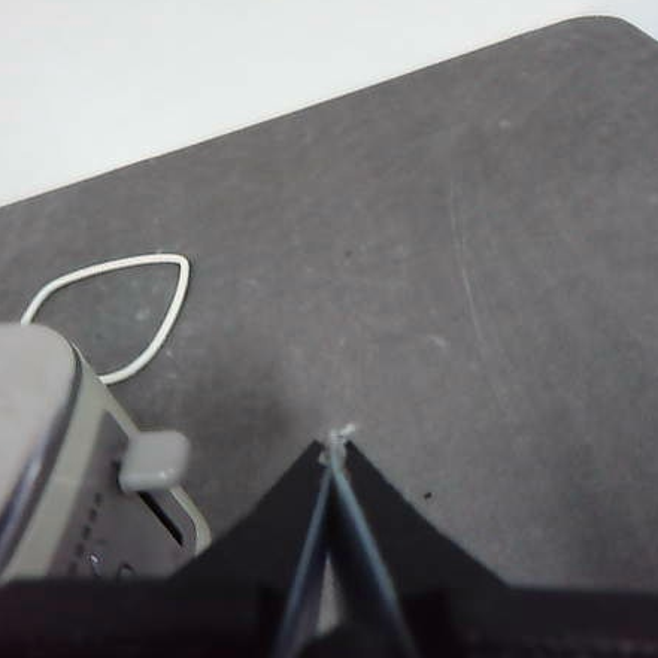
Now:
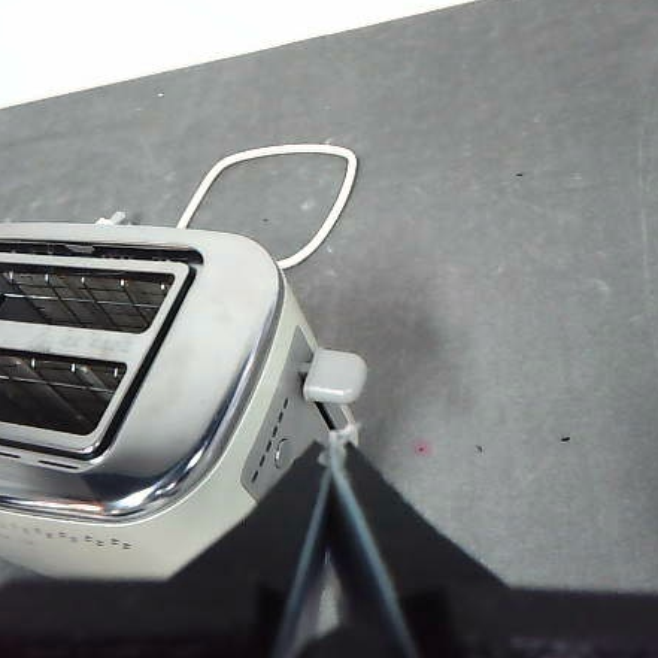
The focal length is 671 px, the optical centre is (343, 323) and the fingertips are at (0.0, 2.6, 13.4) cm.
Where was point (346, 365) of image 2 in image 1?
[167, 445]
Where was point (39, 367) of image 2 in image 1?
out of view
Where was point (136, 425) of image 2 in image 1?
out of view
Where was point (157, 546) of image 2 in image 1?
out of view
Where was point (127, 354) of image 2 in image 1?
out of view
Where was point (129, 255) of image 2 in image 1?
out of view
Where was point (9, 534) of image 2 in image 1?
out of view
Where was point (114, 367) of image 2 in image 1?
out of view
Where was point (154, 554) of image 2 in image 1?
out of view
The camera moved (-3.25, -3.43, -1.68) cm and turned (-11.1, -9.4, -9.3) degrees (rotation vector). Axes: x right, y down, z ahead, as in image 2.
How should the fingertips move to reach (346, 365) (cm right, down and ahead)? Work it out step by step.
Same point in image 1: (167, 445)
Lens distortion: small
Corrected for the turn = (167, 445) rotated by (11.1, 9.4, 9.3) degrees = (276, 292)
Disparity in y = 292 - 365 = -73 px
Pixels from centre = 292 - 323 = -31 px
Depth = (focal length * move down - pixels from centre * move ahead) / disparity = (671 * (-3.43) - (-31) * (-1.68)) / (-73) = (-2301.53 - 52.08) / (-73) = -2353.61 / (-73) = 32.2 cm
Right of the camera = (x - centre x) * depth / focal length = (346 - 343) * 32.2 / 671 = 0.1 cm
Down from the camera = (y - centre y) * depth / focal length = (365 - 323) * 32.2 / 671 = 2.0 cm
From the fingertips = (right, down, depth) - fingertips = (0.1, 2.0, 32.2) - (0.0, 2.6, 13.4) = (0.1, -0.6, 18.8) cm
Would closing now pinch that exact spot? no
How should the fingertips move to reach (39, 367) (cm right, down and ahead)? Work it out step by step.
Same point in image 1: out of view, so can't triangulate
Depth by eye: about 32.6 cm
Right of the camera = (x - centre x) * depth / focal length = (39 - 343) * 32.6 / 671 = -14.8 cm
Down from the camera = (y - centre y) * depth / focal length = (367 - 323) * 32.6 / 671 = 2.1 cm
From the fingertips = (right, down, depth) - fingertips = (-14.8, 2.1, 32.6) - (0.0, 2.6, 13.4) = (-14.8, -0.5, 19.2) cm
Would closing now pinch that exact spot? no
